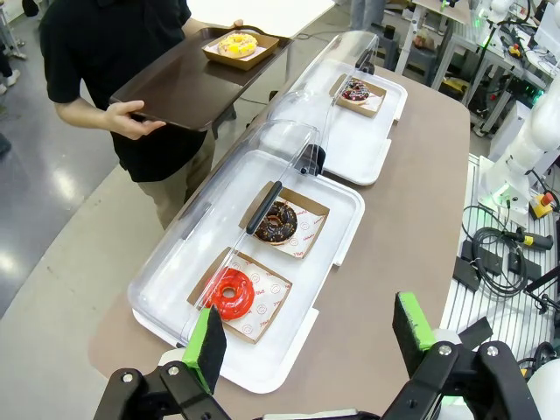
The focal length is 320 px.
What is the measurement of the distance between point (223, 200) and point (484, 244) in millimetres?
908

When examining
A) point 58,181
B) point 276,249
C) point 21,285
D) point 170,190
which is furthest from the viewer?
point 58,181

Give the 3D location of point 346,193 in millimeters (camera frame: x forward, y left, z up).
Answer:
(748, -174, 55)

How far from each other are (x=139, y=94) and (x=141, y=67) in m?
0.14

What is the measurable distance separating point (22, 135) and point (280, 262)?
2537 millimetres

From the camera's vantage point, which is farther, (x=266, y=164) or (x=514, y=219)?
(x=514, y=219)

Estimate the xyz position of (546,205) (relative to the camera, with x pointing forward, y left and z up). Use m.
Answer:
(1.068, -1.251, 0.053)

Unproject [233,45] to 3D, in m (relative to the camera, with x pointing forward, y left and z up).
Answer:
(0.627, 0.089, 0.376)

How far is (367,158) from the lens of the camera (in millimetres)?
845

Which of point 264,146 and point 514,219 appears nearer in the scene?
point 264,146

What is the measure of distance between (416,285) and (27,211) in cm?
210.7

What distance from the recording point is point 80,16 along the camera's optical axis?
498 mm

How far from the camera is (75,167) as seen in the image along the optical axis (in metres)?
1.82

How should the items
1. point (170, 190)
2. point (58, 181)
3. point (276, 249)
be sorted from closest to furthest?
point (276, 249) < point (170, 190) < point (58, 181)

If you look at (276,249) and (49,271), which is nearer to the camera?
(276,249)

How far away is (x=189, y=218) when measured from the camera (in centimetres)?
64.1

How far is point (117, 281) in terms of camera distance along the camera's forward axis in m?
1.47

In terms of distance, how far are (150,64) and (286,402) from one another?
2.405 ft

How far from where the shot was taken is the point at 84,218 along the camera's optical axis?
5.343 ft

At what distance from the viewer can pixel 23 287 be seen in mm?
1335

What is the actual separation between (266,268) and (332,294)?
0.14 metres

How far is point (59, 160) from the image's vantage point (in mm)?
1830

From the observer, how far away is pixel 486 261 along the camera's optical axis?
0.90 meters
